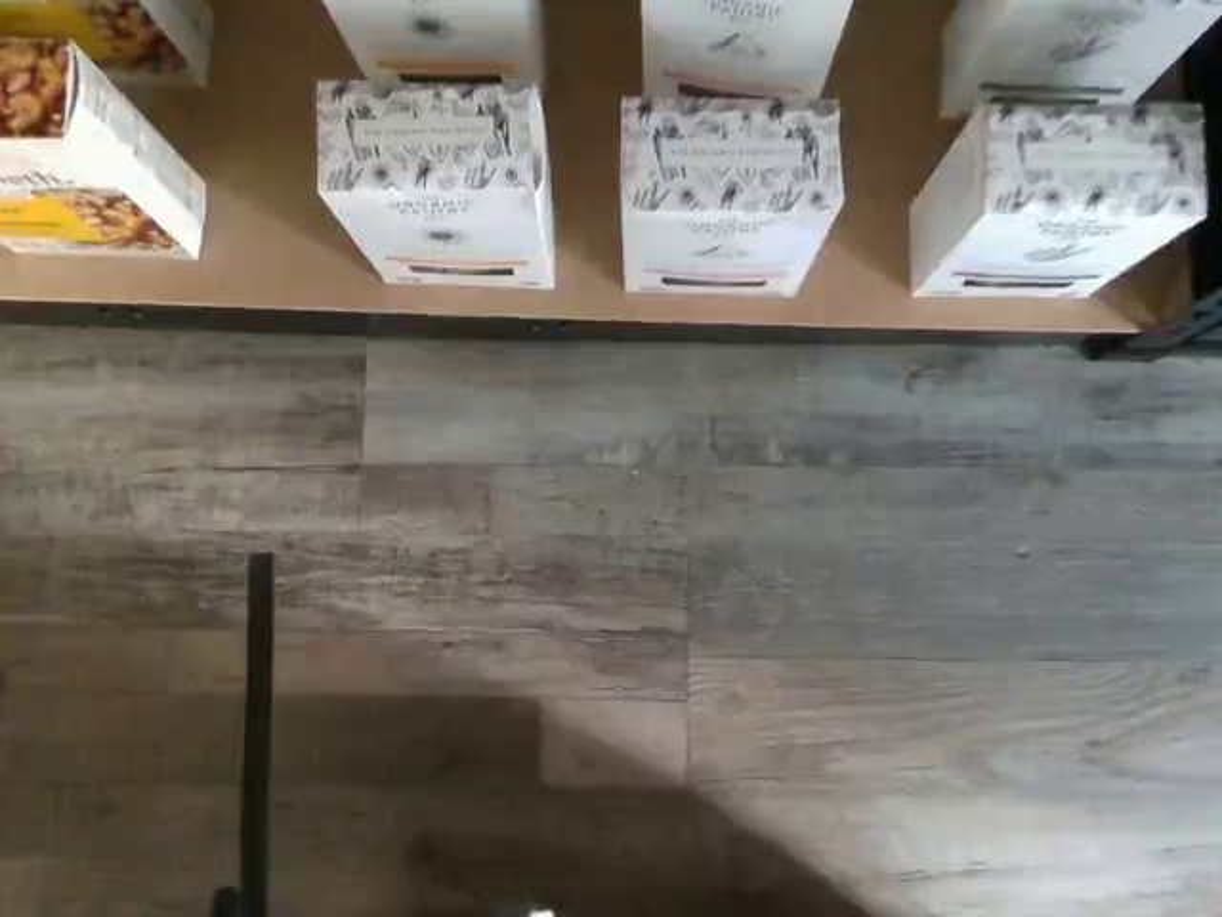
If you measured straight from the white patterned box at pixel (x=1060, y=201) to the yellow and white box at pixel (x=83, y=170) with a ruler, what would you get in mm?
545 mm
